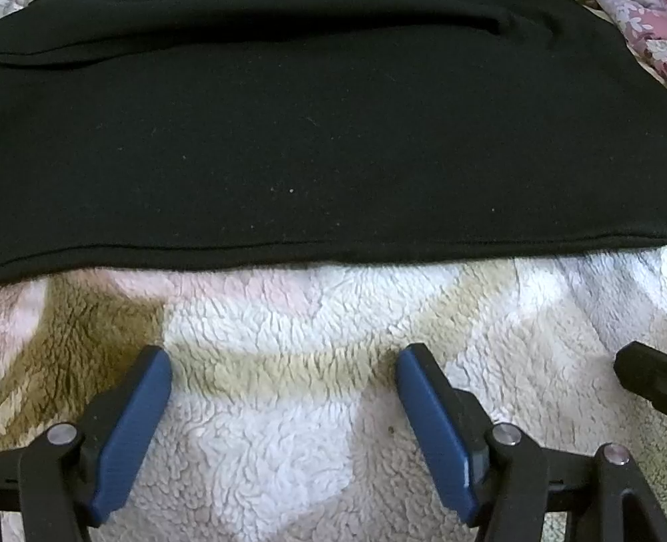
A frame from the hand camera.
Hey, which is nearer the camera, point (217,338) or the black pants at (287,145)? -> point (217,338)
Estimate depth: point (237,267). Give it in centimetres. No need to be exact. Write numbers in words. -> thirteen centimetres
At what distance from the camera does point (561,75) appear in centimetres? No need to be exact. Write numbers in words. -> twenty-three centimetres
So how far away from us is point (300,306) in this picture in centimetres? No need to be exact. Write numbers in words. -> thirteen centimetres
